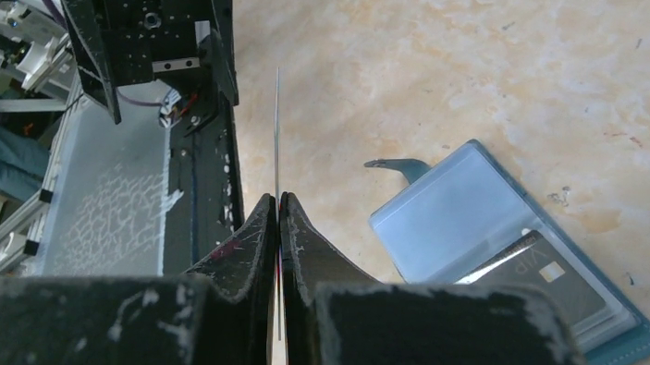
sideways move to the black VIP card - Right 14.6 cm.
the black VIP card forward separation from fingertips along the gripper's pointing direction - 1.8 cm.
